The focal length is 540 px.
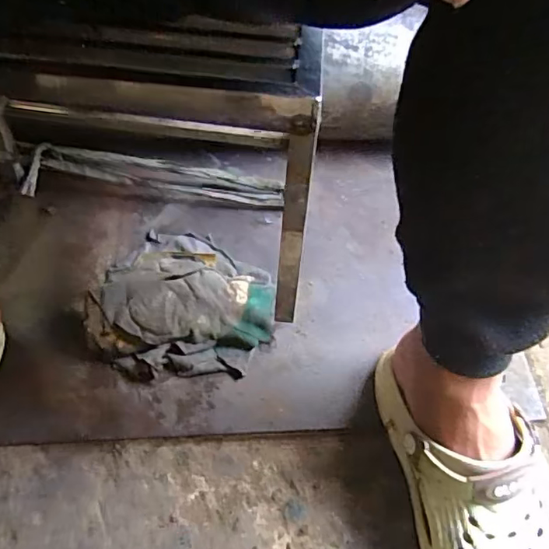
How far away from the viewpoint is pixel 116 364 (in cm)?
50.5

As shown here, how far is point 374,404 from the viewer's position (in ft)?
1.61

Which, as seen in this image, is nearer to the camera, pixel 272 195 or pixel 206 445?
pixel 206 445

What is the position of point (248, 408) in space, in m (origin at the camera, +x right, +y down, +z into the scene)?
(-0.024, 0.122, 0.488)

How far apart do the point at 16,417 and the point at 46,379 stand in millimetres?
40

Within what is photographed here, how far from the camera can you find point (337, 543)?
42.7cm

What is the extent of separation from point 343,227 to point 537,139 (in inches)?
15.98

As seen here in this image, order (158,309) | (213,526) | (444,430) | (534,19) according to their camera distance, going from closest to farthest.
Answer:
(534,19)
(444,430)
(213,526)
(158,309)

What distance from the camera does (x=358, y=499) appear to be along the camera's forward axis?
449 millimetres

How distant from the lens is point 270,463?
1.523 ft

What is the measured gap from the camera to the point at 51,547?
42.2cm

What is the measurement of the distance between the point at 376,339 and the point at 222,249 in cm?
19.5

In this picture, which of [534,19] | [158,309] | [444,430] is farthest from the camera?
[158,309]

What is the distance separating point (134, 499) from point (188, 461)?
0.05 meters

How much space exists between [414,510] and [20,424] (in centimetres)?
34.8

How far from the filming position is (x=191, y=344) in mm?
510

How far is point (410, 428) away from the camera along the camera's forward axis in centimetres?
42.4

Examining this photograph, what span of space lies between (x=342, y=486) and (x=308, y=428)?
58mm

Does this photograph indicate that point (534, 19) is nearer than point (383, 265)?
Yes

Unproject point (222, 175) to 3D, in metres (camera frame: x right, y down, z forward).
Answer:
(-0.061, -0.118, 0.661)

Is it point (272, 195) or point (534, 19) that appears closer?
point (534, 19)

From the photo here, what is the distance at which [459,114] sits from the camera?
0.26 metres

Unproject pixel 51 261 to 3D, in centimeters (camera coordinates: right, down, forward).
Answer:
(-23.3, -1.3, 58.2)
